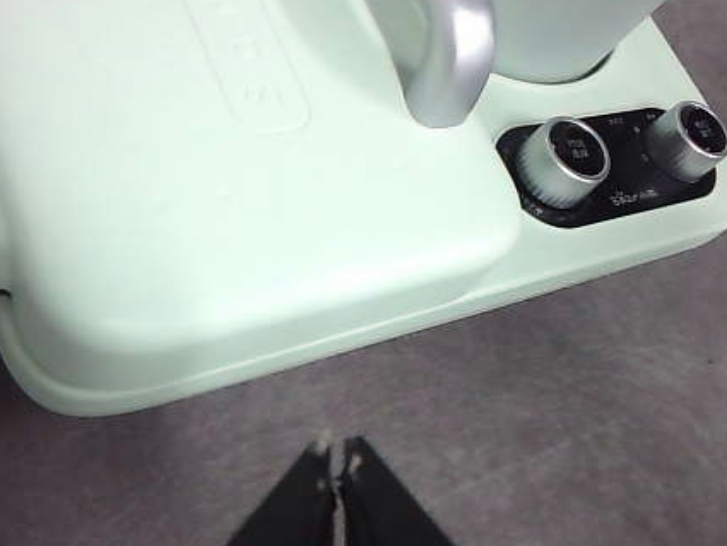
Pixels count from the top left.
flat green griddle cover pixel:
(120, 124)
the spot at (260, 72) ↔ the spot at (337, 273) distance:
7.5 centimeters
